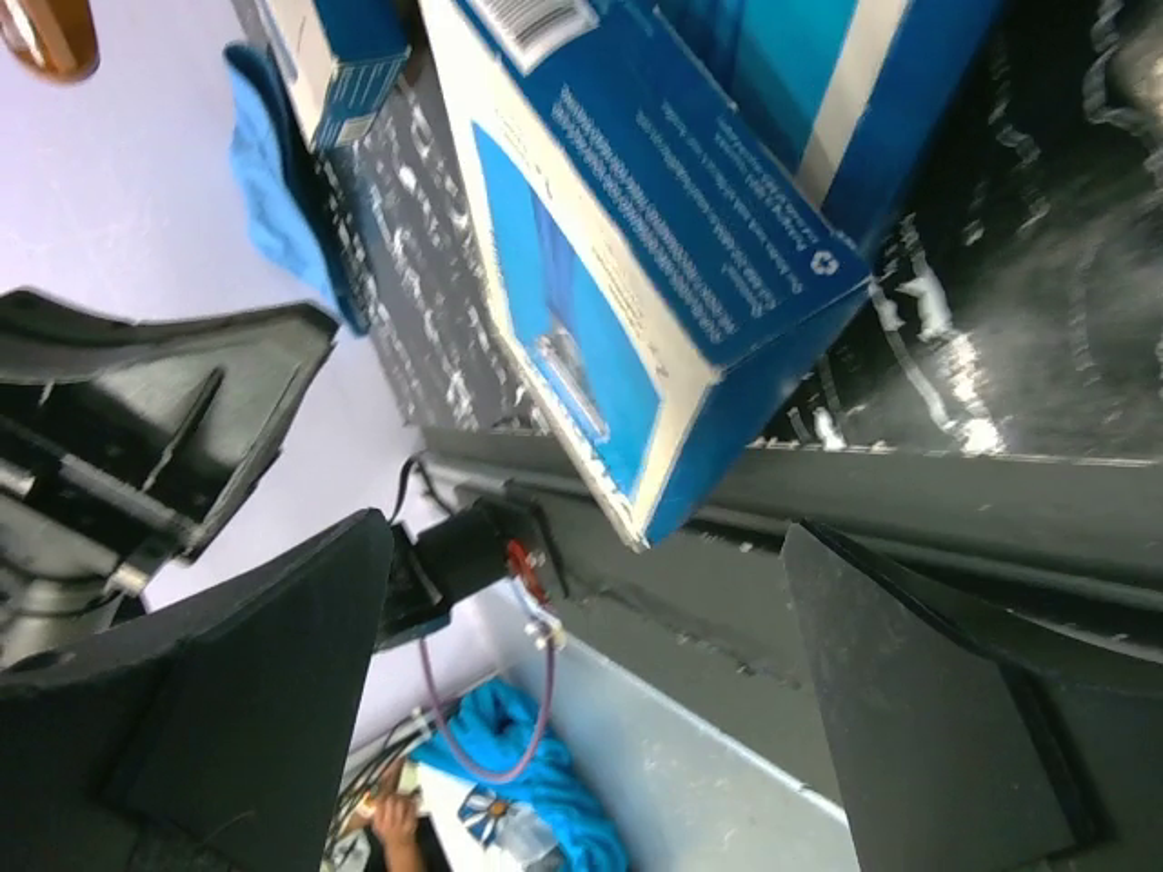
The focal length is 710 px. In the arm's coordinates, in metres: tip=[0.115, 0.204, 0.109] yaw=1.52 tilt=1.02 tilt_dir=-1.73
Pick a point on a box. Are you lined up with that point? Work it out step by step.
Box: at (667, 289)
Spot straight below the gripper: (901, 377)
Offset right in the image ~ -0.004 m
Offset up in the image ~ 0.051 m
Image right, in the arm's axes = (cos(yaw), sin(yaw)) = (cos(1.52), sin(1.52)) = (0.051, 0.999)
Image up, in the arm's axes = (-sin(yaw), cos(yaw)) = (-0.999, 0.051)
Move = offset right * image right + offset up * image up = -0.004 * (0.051, 0.999) + 0.051 * (-0.999, 0.051) = (-0.051, -0.001) m
Goal = tip + move = (0.115, 0.204) + (-0.051, -0.001) = (0.064, 0.203) m
Length of the move = sqrt((-0.051)**2 + (-0.001)**2) = 0.051 m
Lined up (within 0.02 m)? 0.051 >= 0.02, so no
